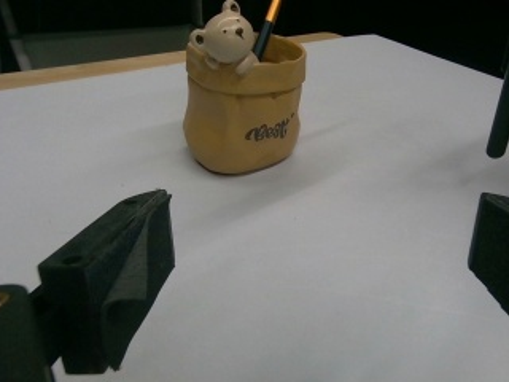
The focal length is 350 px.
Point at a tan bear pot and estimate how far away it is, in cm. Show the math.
Position in the image: (242, 120)
Endpoints: (187, 101), (299, 106)
Apparent size = √((299 − 187)² + (106 − 101)²) = 112 px
True size ≈ 7.4 cm
Distance from the camera = focal length × true size ÷ apparent size = 350 × 7.4 ÷ 112 = 23.1 cm
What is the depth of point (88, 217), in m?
0.197
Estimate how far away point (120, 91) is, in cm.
33.1
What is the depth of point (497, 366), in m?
0.153
